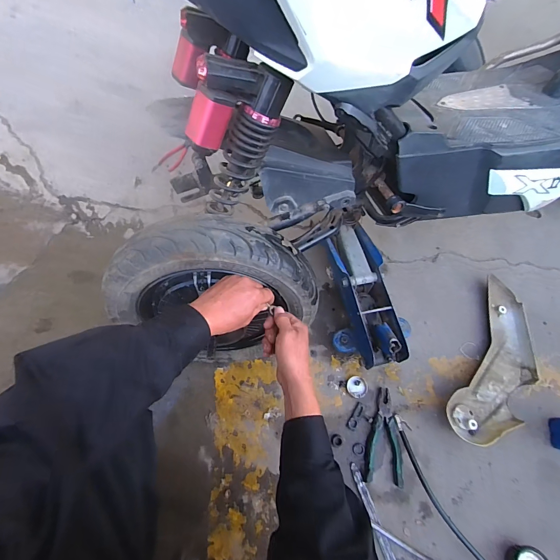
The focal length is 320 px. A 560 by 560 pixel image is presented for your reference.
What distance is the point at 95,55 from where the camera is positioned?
1.143 meters

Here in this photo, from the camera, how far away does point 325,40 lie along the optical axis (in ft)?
1.043

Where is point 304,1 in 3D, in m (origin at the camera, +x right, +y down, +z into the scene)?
(0.022, -0.245, 0.279)

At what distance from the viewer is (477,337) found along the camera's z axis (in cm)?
79.8

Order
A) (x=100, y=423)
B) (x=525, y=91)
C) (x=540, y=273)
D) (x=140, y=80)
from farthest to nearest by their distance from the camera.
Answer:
(x=140, y=80)
(x=540, y=273)
(x=525, y=91)
(x=100, y=423)

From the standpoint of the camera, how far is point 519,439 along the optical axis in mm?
718

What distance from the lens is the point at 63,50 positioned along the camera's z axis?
3.792ft

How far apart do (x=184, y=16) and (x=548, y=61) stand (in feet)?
2.441

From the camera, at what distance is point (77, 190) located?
0.935 m

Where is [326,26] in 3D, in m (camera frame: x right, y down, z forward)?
(0.045, -0.243, 0.305)

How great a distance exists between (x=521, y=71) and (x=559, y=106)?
0.504ft

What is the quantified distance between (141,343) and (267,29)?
361mm

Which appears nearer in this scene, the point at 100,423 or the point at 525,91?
the point at 100,423

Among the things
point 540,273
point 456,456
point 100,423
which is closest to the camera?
point 100,423

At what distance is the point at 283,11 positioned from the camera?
29.2 centimetres

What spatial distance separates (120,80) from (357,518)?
4.436 ft

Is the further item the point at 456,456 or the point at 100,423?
the point at 456,456

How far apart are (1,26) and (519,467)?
212.9 cm

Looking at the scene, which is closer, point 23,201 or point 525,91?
point 525,91

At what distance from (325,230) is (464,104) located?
33.8 cm

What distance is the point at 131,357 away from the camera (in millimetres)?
360

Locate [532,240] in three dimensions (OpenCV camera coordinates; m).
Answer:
(0.678, -0.107, 0.856)

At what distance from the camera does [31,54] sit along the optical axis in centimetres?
115.2
